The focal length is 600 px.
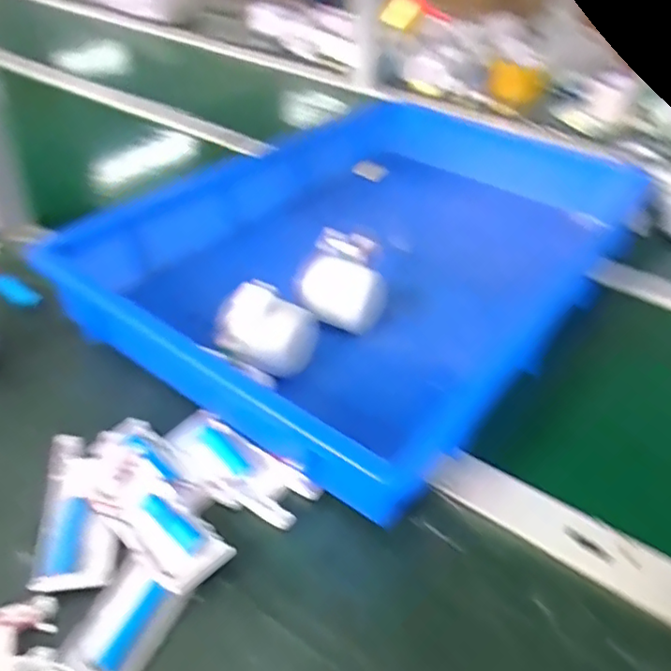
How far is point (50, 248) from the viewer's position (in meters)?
0.49

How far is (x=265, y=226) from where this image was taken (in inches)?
26.93

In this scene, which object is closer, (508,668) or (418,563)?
(508,668)

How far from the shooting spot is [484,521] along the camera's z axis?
0.40 metres

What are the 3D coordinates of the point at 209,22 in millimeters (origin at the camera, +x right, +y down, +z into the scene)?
(-274, -679, 1304)

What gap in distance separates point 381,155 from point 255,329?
42.8cm

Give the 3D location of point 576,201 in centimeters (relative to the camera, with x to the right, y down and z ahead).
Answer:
(30.2, -16.7, 75.2)

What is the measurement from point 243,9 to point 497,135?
2.676ft

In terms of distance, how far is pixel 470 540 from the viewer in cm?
39.4

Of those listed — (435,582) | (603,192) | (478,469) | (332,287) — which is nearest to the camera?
(435,582)

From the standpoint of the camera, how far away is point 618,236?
64.0cm

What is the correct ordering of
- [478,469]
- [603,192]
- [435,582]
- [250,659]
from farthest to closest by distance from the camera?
[603,192] > [478,469] > [435,582] > [250,659]

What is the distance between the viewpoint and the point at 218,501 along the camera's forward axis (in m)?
0.40

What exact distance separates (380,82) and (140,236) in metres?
0.69

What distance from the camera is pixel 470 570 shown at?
1.245ft

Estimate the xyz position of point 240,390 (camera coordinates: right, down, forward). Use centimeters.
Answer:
(-6.3, 3.6, 39.9)

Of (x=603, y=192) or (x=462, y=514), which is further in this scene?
(x=603, y=192)

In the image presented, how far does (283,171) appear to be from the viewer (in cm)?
69.2

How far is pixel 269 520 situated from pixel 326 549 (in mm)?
42

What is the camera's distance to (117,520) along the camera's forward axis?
1.236 ft

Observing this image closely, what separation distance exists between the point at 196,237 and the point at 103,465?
27.4 cm

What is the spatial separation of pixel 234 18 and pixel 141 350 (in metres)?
1.10

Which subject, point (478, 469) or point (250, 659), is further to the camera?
point (478, 469)
